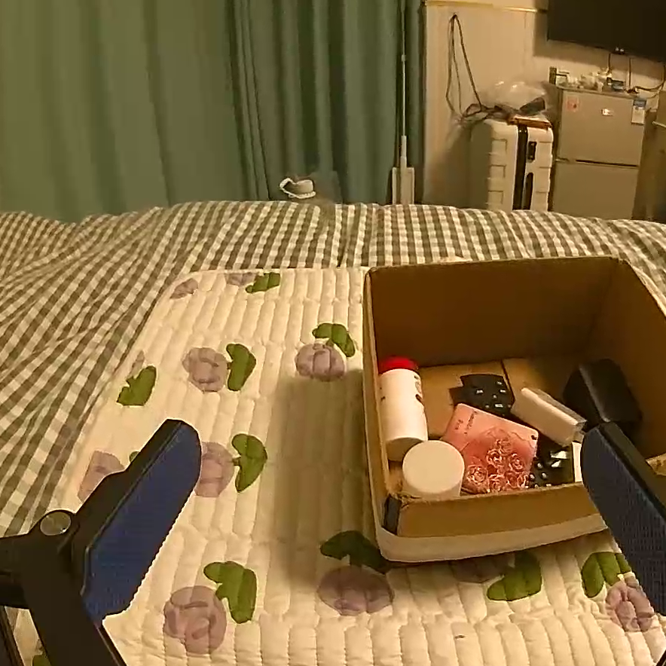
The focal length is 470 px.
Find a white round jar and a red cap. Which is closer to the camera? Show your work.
White round jar: at (433, 468), depth ~ 22.4 cm
Red cap: at (399, 365), depth ~ 35.8 cm
Comparison: 22.4 < 35.8
Closer to the camera: white round jar
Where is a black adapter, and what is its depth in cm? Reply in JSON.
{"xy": [606, 392], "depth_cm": 33.4}
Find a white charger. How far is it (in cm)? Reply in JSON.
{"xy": [547, 415], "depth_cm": 31.9}
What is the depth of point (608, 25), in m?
1.713
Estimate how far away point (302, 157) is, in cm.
221.0
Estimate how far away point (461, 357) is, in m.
0.401
